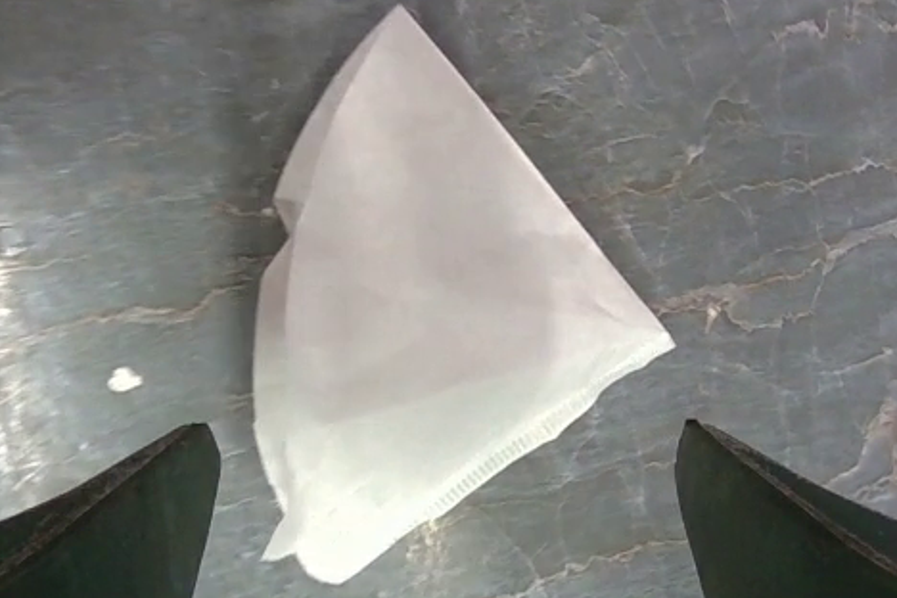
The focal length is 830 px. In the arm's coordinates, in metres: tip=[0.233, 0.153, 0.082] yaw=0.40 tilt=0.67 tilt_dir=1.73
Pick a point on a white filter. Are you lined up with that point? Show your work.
White filter: at (451, 313)
Spot straight below the gripper: (402, 364)
Offset right in the image ≈ 0.013 m
Offset up in the image ≈ 0.012 m
Image right, in the arm's axes = (cos(yaw), sin(yaw)) = (cos(0.40), sin(0.40)) = (0.921, 0.389)
Image up, in the arm's axes = (-sin(yaw), cos(yaw)) = (-0.389, 0.921)
Move = offset right × image right + offset up × image up = 0.013 × (0.921, 0.389) + 0.012 × (-0.389, 0.921) = (0.007, 0.016) m
Goal = tip + move = (0.233, 0.153) + (0.007, 0.016) = (0.240, 0.169) m
Length of the move = √(0.007² + 0.016²) = 0.017 m
Lined up (within 0.02 m)? 0.017 < 0.02, so yes
